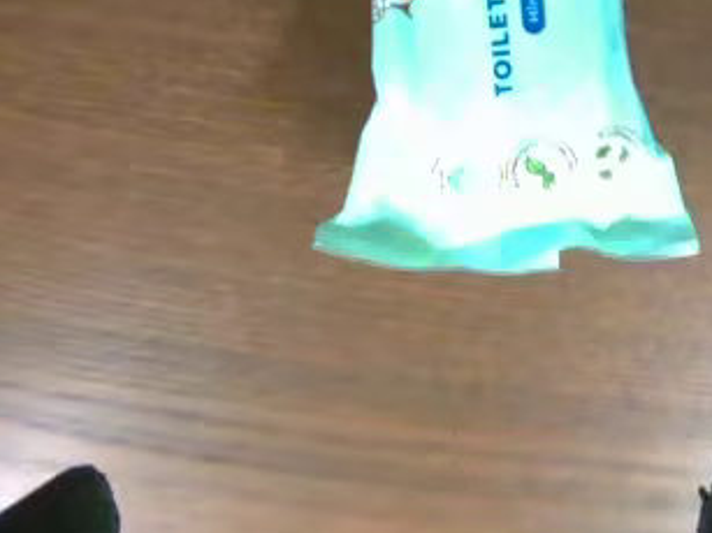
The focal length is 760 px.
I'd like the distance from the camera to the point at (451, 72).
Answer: I'd say 5.4 inches.
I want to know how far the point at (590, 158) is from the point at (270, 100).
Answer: Looks like 3.3 inches.
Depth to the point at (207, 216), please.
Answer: Depth: 7.9 inches.
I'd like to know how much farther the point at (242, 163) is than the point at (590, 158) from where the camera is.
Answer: 2.1 inches.
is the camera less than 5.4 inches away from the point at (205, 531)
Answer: No
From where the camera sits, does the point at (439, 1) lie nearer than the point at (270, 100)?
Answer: Yes
